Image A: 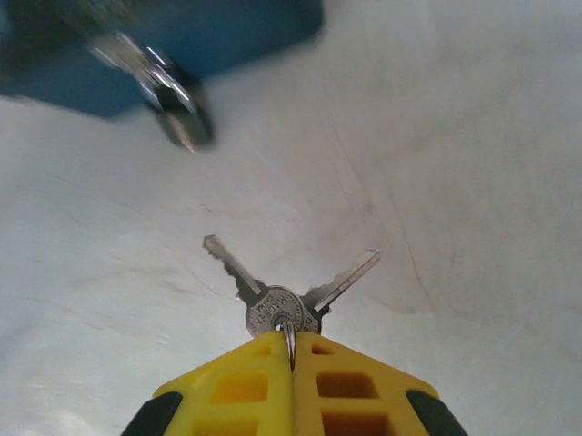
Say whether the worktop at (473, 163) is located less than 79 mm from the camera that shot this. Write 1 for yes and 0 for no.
0
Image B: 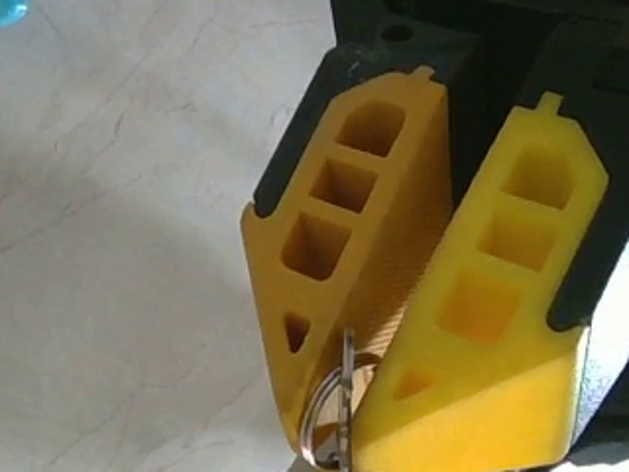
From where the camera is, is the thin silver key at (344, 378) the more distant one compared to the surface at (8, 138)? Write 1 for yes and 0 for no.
0
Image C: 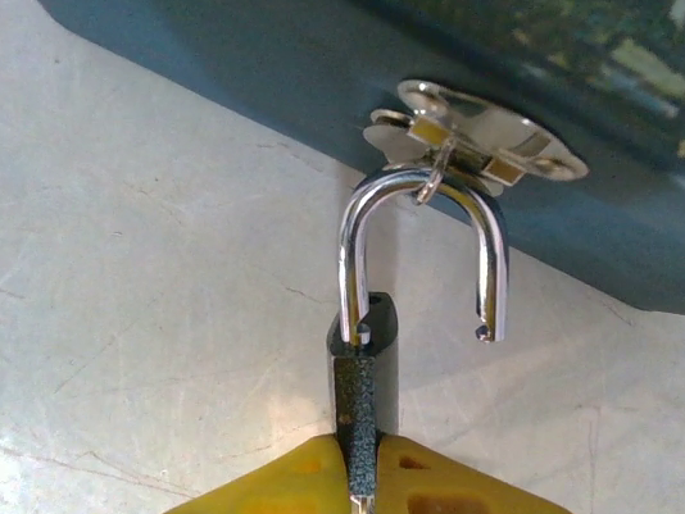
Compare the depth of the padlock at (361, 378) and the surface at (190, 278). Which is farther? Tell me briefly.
I'd go with the surface at (190, 278).
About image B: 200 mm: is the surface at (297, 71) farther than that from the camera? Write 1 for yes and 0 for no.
1
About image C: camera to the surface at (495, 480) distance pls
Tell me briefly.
It's about 72 mm away.
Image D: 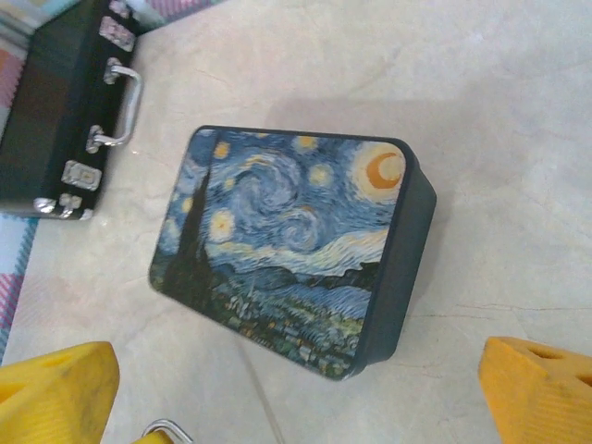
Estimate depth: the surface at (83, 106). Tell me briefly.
Approximately 444 mm.
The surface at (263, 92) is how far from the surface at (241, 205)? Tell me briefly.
My estimate is 167 mm.
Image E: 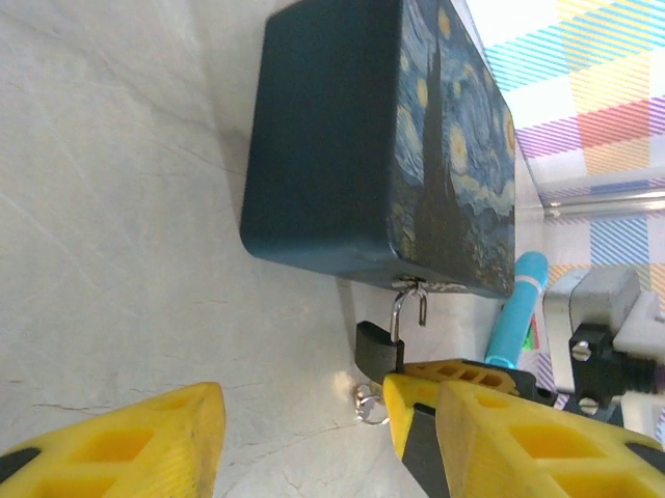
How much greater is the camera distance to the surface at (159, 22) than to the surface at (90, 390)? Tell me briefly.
My estimate is 24 mm.
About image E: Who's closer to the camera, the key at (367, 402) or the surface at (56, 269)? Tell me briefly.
The surface at (56, 269) sits closer.
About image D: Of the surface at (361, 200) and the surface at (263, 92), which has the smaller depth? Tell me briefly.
Pretty sure it's the surface at (361, 200).
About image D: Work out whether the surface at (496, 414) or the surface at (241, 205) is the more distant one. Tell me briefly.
The surface at (241, 205) is deeper.
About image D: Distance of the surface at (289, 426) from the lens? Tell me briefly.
Roughly 266 mm.
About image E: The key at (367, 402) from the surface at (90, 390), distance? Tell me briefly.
Looks like 170 mm.
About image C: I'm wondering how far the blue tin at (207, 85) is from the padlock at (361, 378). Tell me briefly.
Just about 64 mm.
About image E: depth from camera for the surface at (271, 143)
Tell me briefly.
174 mm or so.
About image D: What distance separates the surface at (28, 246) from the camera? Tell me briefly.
The depth is 617 mm.
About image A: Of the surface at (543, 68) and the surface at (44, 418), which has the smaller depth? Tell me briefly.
Should be the surface at (543, 68).
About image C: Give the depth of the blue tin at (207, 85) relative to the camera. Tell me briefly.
Close to 101 mm.
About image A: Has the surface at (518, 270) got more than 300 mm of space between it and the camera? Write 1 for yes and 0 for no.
0
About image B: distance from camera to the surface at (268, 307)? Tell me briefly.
Roughly 124 mm.
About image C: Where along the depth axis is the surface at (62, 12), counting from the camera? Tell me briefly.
Estimated at 97 mm.
